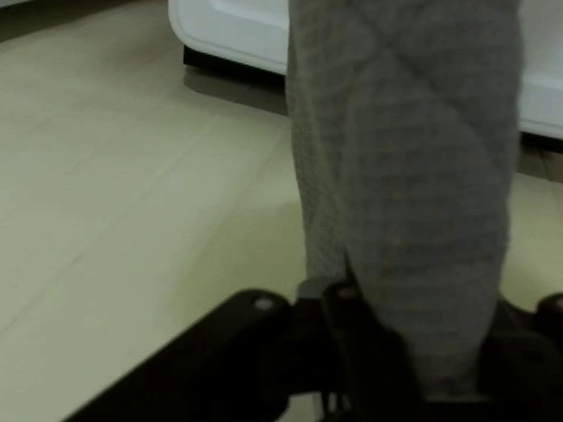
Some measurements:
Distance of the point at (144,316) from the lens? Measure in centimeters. Around 41.0 centimeters.
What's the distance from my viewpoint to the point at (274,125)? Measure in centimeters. Around 73.9 centimeters.
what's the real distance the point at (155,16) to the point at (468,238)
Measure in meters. Around 1.102 meters.
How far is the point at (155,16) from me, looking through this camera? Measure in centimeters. Around 110.1 centimeters.
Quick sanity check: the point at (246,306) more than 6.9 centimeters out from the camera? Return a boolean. True
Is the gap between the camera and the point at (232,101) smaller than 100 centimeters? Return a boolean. True
